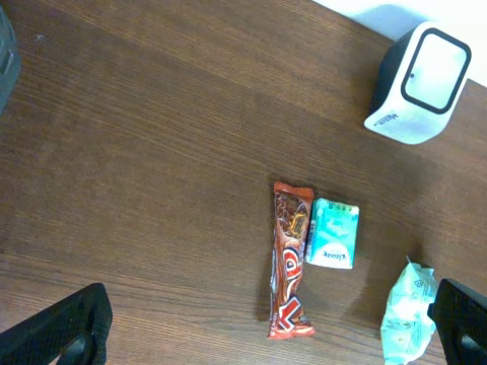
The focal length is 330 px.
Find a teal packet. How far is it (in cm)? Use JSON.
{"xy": [336, 216], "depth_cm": 38.2}
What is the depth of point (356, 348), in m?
0.409
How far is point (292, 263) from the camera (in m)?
0.362
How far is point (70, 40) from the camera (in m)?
0.347
